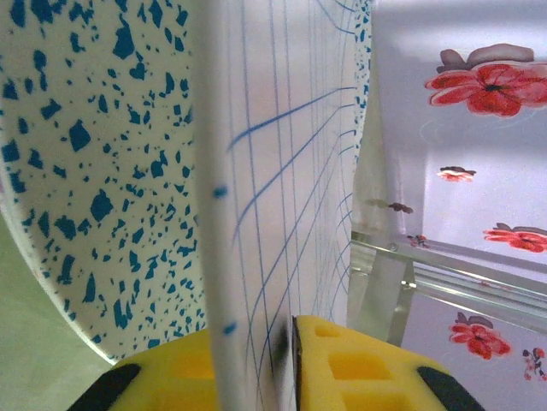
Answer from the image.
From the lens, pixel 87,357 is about 11.0 centimetres away.
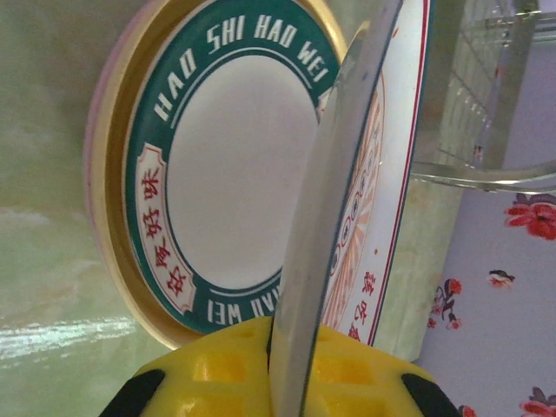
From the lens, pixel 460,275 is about 70.9 centimetres away.
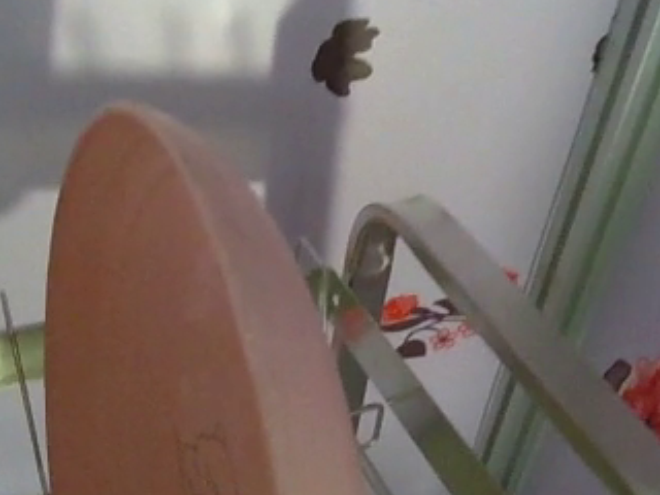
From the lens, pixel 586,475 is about 55.3 centimetres away.
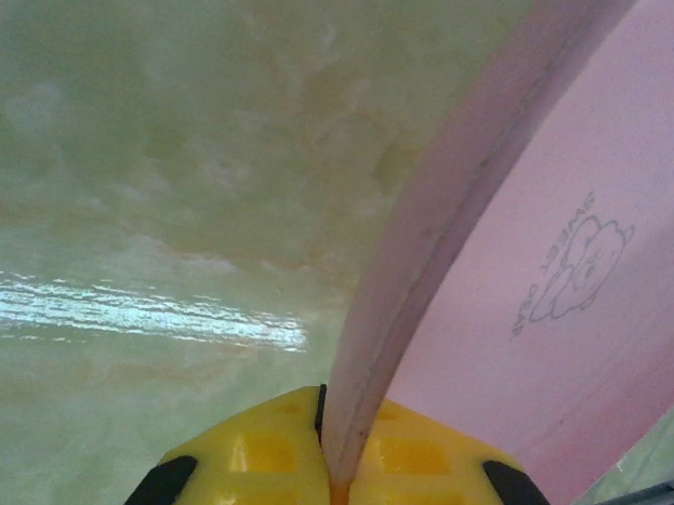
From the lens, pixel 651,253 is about 14.1 centimetres away.
